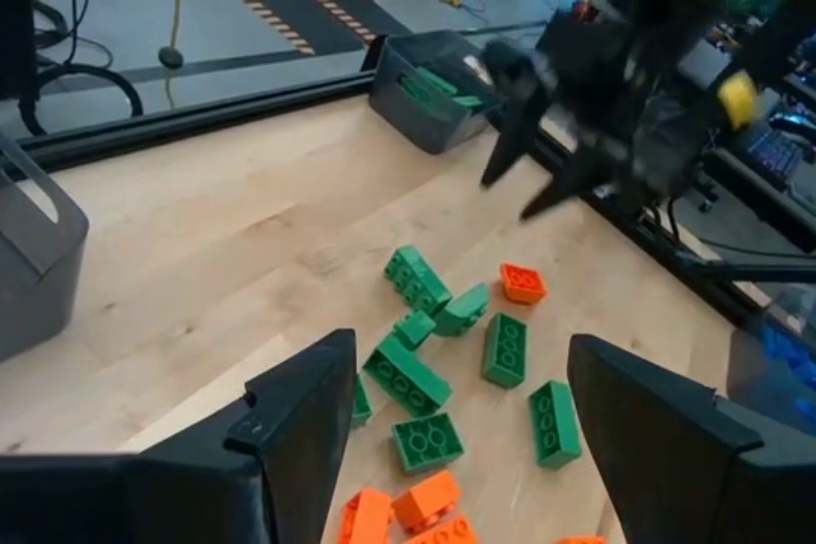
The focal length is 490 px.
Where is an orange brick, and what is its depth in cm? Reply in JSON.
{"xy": [523, 284], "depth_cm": 50.6}
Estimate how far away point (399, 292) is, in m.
0.45
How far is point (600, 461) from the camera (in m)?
0.09
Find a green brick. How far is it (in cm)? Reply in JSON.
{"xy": [550, 401], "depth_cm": 41.3}
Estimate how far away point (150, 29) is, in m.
2.01
